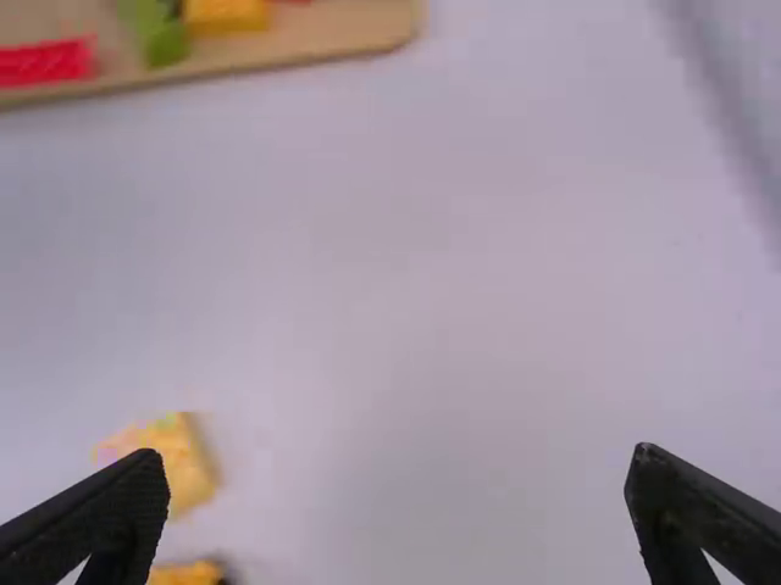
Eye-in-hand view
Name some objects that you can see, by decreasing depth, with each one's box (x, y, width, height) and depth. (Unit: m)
- wooden tray: [0, 0, 421, 108]; 0.349 m
- red block: [0, 38, 94, 50]; 0.323 m
- green block: [118, 0, 72, 68]; 0.319 m
- yellow block: [95, 412, 121, 107]; 0.249 m

